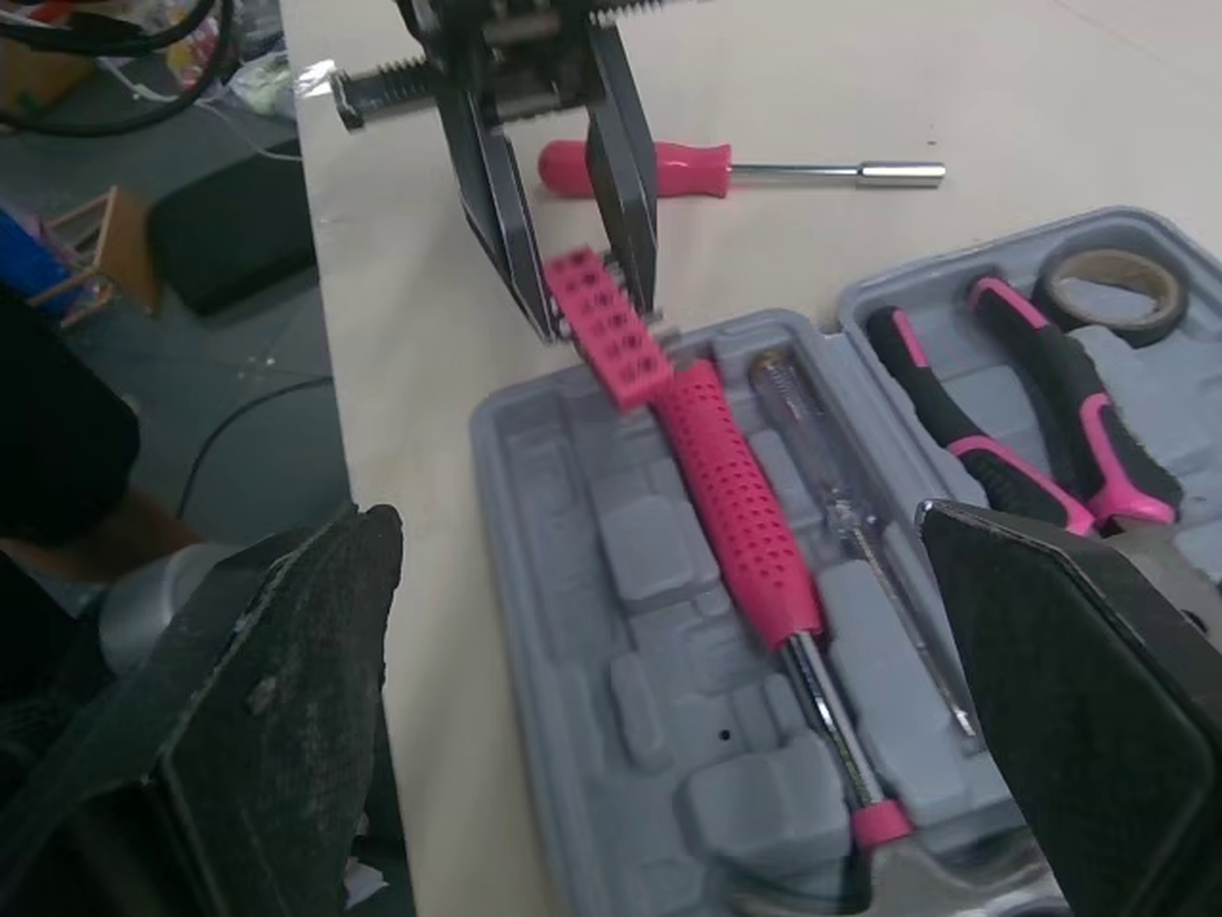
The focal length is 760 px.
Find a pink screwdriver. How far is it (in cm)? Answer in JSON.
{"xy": [690, 170], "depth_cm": 31.9}
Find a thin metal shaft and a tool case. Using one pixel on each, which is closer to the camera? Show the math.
Thin metal shaft: pixel (884, 172), depth ≈ 30.9 cm
Tool case: pixel (684, 784), depth ≈ 17.7 cm
Depths: 17.7 < 30.9
Answer: tool case
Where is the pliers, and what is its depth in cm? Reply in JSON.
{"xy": [1121, 486], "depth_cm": 19.5}
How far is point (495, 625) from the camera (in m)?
0.223
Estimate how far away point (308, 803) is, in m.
0.067
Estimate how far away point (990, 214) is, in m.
0.292
